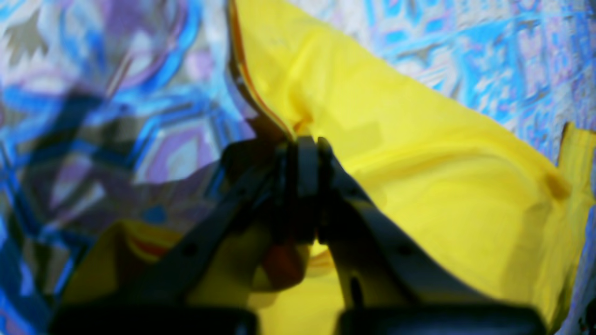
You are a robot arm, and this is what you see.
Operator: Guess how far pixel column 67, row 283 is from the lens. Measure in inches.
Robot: 3.4 inches.
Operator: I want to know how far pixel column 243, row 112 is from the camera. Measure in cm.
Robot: 11.2 centimeters.
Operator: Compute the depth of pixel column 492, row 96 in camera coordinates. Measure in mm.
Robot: 213 millimeters.
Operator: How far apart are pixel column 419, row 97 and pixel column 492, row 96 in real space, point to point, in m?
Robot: 0.101 meters.
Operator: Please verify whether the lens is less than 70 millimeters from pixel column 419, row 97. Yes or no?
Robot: No.
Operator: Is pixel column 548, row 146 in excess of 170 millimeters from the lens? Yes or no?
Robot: Yes.
